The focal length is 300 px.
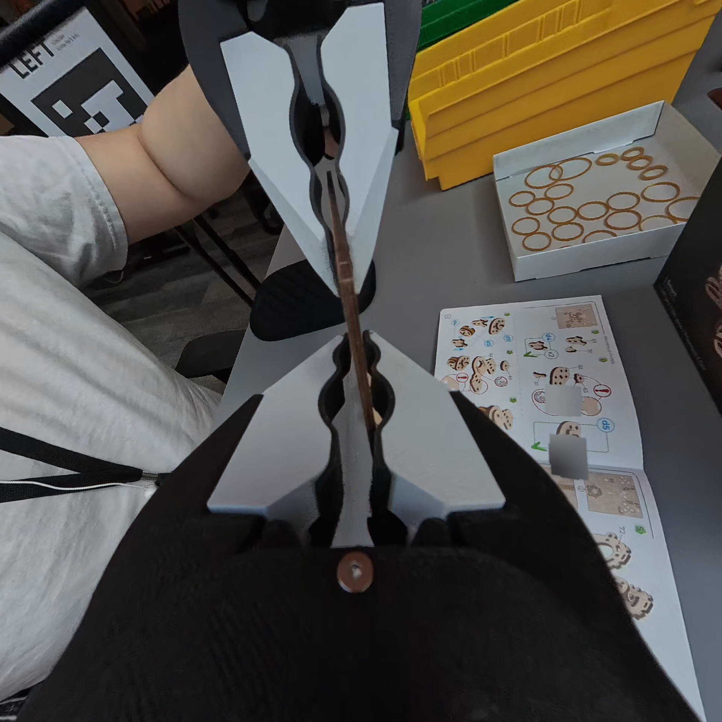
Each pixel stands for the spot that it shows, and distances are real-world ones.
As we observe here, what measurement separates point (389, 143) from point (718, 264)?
22.2 centimetres

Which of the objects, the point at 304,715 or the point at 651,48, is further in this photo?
the point at 651,48

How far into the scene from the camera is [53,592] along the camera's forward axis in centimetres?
23.9

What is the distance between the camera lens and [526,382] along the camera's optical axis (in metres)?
0.250

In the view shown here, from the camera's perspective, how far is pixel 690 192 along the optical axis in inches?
11.43

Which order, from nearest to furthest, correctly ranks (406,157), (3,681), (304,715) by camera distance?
1. (304,715)
2. (3,681)
3. (406,157)

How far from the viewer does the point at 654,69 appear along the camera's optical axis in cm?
32.2

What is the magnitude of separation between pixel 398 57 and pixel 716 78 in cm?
51.6

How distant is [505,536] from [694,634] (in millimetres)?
214

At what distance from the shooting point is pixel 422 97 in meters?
0.491

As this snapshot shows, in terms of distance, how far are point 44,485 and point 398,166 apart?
60.4 centimetres

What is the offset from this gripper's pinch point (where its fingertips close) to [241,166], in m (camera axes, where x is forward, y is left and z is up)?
(0.166, 0.124, 0.192)

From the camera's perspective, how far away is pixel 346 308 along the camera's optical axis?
90 millimetres

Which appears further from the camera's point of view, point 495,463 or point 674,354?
point 674,354

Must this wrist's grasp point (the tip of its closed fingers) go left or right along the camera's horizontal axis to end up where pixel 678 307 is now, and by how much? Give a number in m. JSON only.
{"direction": "right", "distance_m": 0.244}

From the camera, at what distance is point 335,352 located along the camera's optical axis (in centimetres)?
11.7

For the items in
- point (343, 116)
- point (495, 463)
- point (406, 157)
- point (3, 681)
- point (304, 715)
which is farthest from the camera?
point (406, 157)

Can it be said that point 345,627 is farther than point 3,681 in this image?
No

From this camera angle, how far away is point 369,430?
0.108 metres

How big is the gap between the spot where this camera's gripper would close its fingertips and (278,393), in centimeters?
6.6

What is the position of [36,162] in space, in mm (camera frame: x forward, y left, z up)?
(283, 303, 186)

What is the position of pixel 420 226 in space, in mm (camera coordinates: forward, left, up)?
(416, -82, 185)

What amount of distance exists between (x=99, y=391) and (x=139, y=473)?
0.092 meters

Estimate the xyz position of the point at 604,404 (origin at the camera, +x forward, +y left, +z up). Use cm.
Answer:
(22.1, -17.7, -3.2)

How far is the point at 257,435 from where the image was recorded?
81mm

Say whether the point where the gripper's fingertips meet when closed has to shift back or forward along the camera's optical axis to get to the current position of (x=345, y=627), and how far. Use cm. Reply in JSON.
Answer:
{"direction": "back", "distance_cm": 10.9}

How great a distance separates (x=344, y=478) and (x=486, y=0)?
2.928 feet
